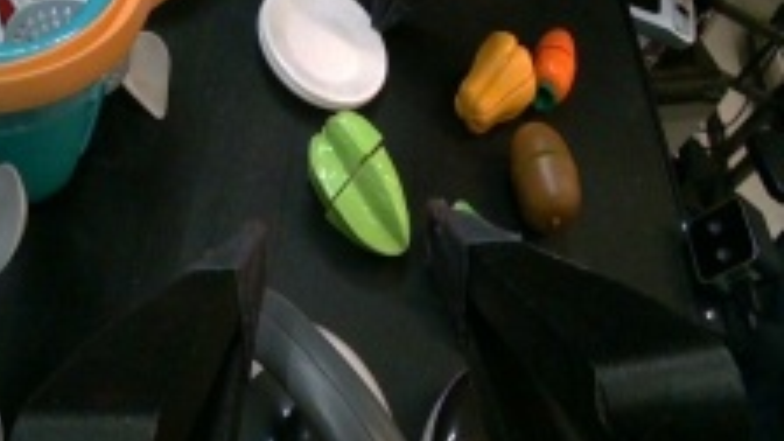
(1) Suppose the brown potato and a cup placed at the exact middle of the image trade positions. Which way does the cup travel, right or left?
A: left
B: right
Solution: B: right
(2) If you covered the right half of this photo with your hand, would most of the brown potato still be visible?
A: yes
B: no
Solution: B: no
